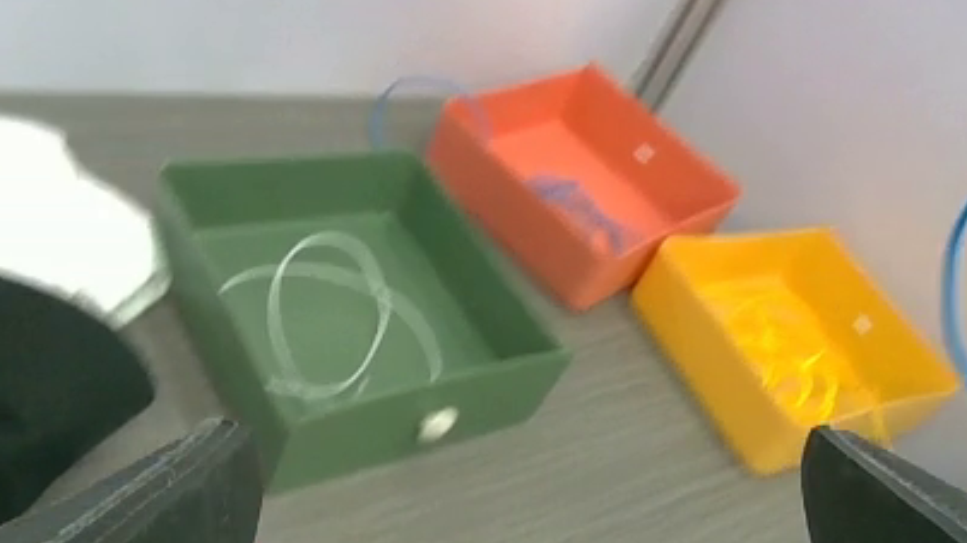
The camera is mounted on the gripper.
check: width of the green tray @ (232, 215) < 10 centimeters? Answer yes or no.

no

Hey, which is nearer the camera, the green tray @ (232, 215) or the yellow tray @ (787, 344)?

the green tray

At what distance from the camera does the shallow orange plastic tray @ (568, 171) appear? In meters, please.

0.823 meters

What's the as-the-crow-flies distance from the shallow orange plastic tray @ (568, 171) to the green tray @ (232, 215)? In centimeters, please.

32.3 centimeters

